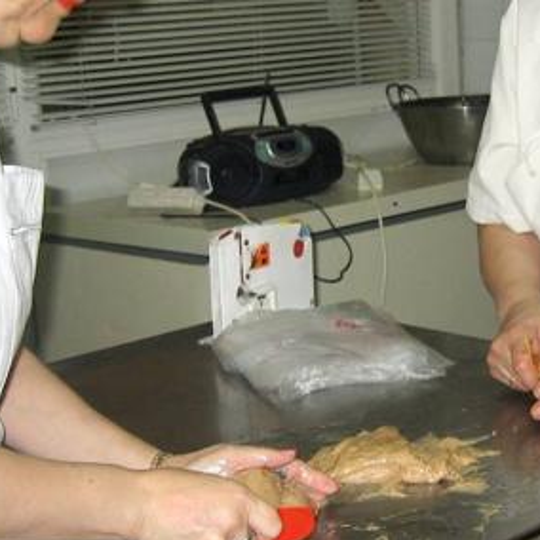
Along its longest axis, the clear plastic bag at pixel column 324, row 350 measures 0.34 m.
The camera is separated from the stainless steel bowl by 4.09 m.
